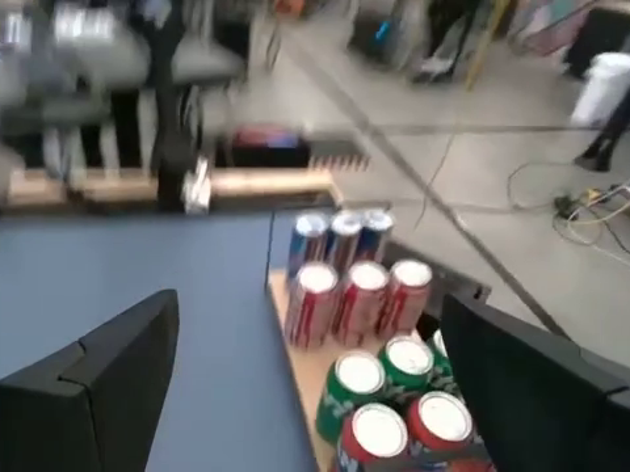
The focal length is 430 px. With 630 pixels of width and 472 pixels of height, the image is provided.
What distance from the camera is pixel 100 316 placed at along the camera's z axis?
26.35 inches

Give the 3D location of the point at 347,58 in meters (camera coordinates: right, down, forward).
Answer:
(0.380, -2.165, 5.214)

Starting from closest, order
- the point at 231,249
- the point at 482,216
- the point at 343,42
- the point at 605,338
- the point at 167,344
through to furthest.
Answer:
the point at 167,344 < the point at 231,249 < the point at 605,338 < the point at 482,216 < the point at 343,42

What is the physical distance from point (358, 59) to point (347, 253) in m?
5.086

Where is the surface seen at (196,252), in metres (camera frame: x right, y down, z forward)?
(-0.241, 0.033, 0.842)

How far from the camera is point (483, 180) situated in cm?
313.0

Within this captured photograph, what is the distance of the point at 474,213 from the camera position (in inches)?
108.51

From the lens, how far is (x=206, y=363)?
24.91 inches

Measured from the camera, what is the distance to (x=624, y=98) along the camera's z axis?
3.606 m

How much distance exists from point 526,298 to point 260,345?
1.867 meters

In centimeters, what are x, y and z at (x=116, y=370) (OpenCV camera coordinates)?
(-3.2, 2.2, 6.5)

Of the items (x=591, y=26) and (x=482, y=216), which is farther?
(x=591, y=26)

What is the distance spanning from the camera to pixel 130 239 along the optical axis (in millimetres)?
843

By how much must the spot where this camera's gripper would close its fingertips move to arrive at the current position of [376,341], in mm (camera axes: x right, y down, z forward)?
(91, 143, 551)

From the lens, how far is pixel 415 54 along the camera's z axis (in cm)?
449.9

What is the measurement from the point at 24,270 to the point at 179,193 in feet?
1.142

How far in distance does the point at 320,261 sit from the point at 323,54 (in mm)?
5081

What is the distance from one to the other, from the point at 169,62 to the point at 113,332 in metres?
0.805

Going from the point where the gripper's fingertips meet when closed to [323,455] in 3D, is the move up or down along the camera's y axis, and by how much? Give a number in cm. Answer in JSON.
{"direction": "down", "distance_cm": 24.7}

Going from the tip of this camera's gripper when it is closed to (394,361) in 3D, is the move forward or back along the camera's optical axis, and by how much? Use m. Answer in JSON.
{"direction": "forward", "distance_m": 0.383}

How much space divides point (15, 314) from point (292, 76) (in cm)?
416.9

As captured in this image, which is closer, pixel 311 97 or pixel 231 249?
pixel 231 249

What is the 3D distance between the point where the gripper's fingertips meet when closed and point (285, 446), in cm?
51.7

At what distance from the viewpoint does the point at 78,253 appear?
781 mm

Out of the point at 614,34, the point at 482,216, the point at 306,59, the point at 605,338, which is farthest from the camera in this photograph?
the point at 306,59

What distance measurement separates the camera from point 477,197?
114.72 inches
